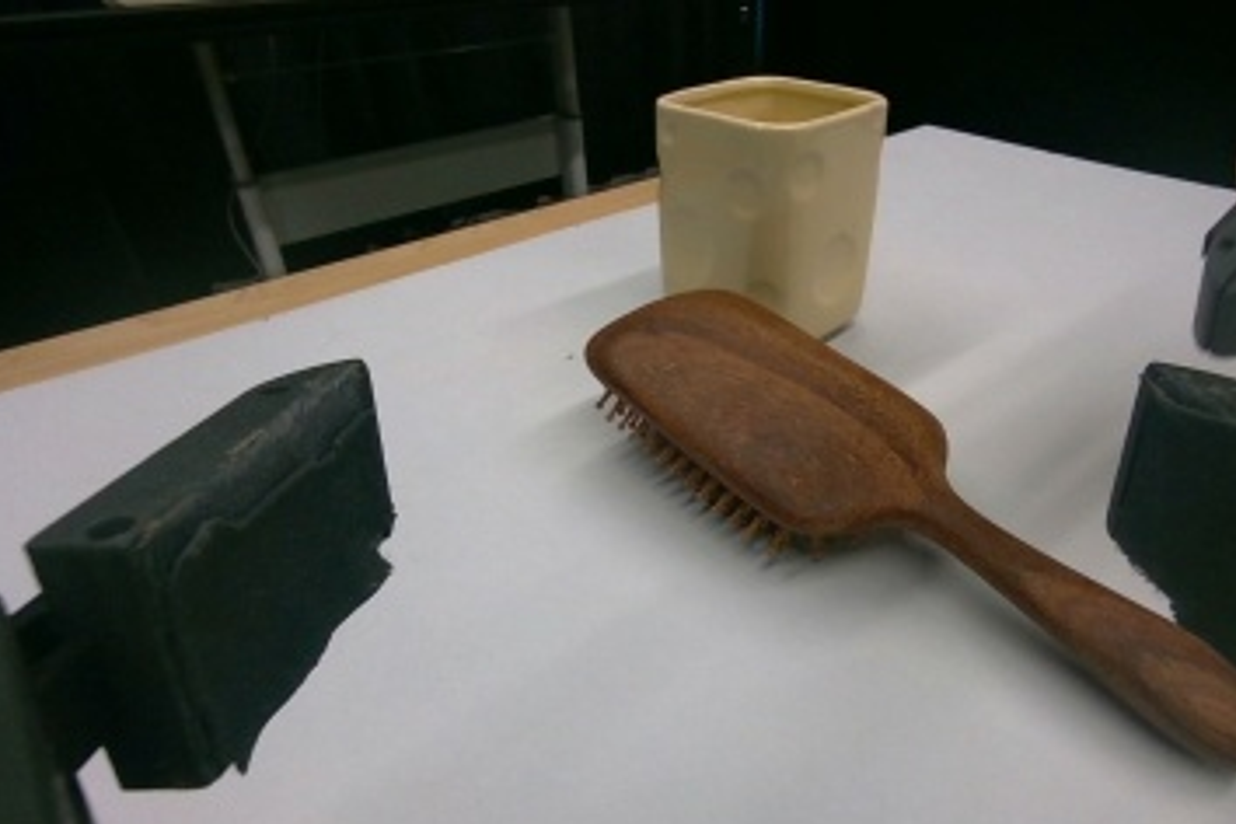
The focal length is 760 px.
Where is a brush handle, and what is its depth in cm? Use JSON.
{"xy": [1146, 658], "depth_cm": 19.1}
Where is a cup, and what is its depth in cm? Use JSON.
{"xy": [766, 137], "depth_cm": 29.4}
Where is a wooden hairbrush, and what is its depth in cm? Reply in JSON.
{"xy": [794, 438], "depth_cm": 24.0}
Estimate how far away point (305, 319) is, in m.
0.400
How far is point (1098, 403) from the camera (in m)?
0.330
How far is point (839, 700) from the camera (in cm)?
20.9
